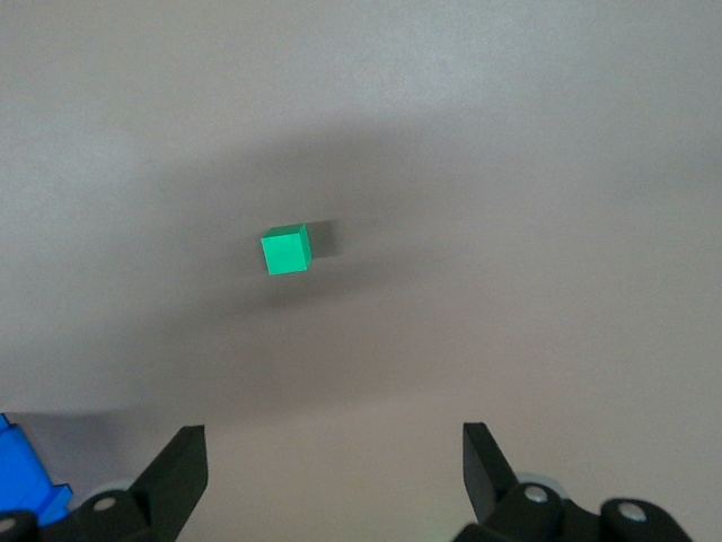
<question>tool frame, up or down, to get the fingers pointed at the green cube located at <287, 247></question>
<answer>Up</answer>
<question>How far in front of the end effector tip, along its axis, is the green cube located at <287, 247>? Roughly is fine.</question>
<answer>About 9 in</answer>
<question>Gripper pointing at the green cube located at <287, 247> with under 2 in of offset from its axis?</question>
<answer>No</answer>
